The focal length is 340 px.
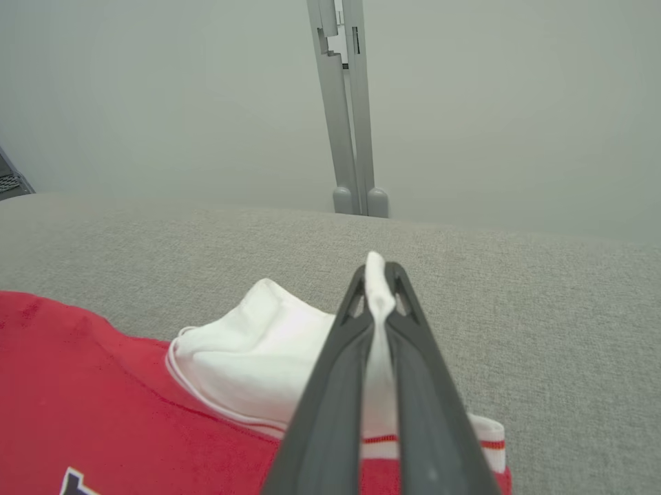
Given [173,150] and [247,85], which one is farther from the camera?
[173,150]

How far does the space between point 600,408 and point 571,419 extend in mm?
18

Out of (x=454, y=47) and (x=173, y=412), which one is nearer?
(x=173, y=412)

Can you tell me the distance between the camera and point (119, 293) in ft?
0.951

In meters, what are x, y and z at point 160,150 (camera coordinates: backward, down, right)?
(-0.780, -0.213, -0.370)

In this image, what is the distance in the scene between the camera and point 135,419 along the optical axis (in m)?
0.199

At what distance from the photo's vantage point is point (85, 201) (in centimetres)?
46.4

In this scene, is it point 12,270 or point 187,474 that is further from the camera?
point 12,270

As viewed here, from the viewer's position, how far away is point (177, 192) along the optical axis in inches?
33.19

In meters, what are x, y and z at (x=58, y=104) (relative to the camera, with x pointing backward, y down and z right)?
(-0.805, -0.324, -0.612)

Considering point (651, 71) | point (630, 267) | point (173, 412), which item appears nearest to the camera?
point (173, 412)

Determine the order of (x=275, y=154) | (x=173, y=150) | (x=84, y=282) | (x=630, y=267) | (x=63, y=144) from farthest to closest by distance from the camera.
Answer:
(x=63, y=144)
(x=173, y=150)
(x=275, y=154)
(x=84, y=282)
(x=630, y=267)

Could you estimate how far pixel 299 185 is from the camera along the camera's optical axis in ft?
2.308

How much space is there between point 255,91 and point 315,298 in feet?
1.615

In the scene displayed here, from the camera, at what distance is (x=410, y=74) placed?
497mm

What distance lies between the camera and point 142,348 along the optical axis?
0.226 meters

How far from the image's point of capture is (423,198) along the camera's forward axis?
2.018 ft

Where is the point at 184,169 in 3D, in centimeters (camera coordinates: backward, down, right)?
(-79.1, -17.5, -32.2)

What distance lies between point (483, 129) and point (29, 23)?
89.3cm

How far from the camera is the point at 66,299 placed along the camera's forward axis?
0.960 ft

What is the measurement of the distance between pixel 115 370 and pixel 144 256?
12.9cm

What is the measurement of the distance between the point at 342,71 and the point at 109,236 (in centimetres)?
40.0

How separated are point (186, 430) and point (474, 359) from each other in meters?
0.167
